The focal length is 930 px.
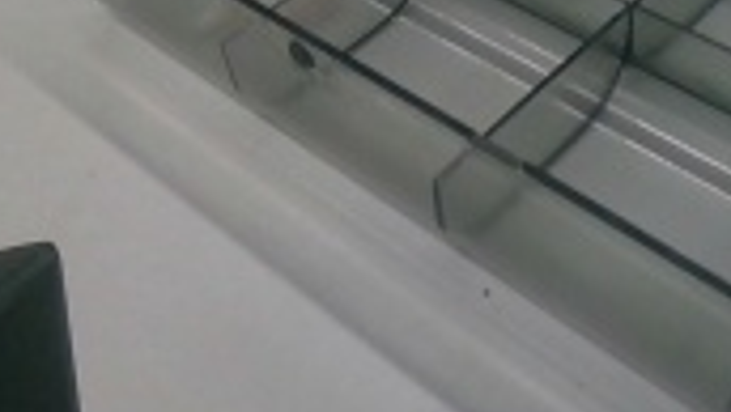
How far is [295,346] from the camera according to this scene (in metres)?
0.177

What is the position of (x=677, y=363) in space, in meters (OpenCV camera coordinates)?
(0.053, 0.027, 0.153)

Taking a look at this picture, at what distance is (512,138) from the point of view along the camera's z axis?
17.9 cm

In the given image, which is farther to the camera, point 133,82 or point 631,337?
point 133,82

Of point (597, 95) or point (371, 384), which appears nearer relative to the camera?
point (371, 384)

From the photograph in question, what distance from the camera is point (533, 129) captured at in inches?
7.18

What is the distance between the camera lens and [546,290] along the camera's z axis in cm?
17.2

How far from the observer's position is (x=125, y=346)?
0.596 feet

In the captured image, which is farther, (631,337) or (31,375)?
(631,337)

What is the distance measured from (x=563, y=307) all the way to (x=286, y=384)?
0.053 metres

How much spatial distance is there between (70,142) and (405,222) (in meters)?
0.082

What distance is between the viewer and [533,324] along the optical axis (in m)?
0.174

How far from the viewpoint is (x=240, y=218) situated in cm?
19.8

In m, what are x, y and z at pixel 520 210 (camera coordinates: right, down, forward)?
(0.026, 0.001, 0.151)

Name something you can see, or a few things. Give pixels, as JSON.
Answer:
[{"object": "box", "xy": [567, 61]}]

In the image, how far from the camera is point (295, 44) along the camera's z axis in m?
0.167

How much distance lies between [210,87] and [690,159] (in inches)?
4.40

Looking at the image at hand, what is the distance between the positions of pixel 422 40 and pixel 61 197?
0.090 meters
